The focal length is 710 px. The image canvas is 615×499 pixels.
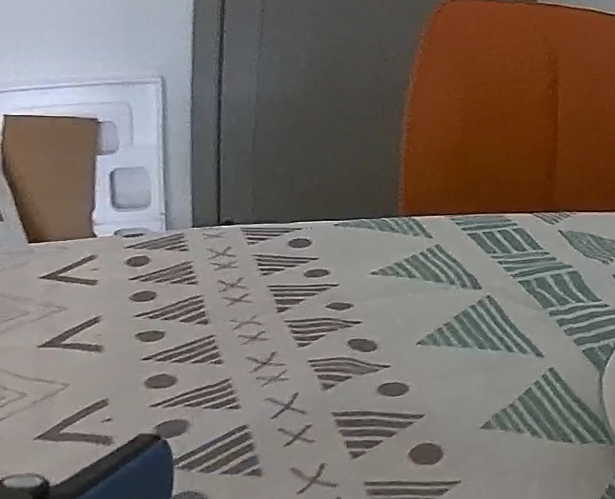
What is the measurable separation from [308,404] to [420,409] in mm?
62

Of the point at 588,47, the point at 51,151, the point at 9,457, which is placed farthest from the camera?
the point at 51,151

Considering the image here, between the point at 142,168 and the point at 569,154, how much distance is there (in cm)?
113.4

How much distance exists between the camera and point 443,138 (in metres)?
0.771

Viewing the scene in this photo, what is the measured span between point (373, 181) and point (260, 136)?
1.070 feet

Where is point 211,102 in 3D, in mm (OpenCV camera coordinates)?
(-240, -358, 1706)

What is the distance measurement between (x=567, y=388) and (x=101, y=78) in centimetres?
148.4

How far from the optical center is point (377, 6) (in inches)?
65.98

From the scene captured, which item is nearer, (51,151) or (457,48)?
(457,48)

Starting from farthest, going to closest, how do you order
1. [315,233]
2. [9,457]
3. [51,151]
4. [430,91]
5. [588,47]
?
[51,151] → [588,47] → [430,91] → [315,233] → [9,457]

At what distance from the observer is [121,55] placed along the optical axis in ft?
5.317

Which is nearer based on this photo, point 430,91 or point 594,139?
point 430,91

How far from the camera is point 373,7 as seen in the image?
167.5 centimetres

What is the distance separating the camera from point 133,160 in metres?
1.711

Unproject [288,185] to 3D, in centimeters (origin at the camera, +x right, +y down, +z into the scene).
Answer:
(-5.0, -16.6, 183.3)

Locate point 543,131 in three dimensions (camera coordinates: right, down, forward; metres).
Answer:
(0.297, -0.152, 0.861)

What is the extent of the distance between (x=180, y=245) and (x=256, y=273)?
0.073 m

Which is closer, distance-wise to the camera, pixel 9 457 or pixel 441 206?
pixel 9 457

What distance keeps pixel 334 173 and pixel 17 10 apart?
2.976ft

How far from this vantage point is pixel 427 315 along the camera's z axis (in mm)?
464

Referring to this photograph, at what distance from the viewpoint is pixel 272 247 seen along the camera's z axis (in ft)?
1.780

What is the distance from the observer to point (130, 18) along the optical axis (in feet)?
5.205

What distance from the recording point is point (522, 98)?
0.837 meters
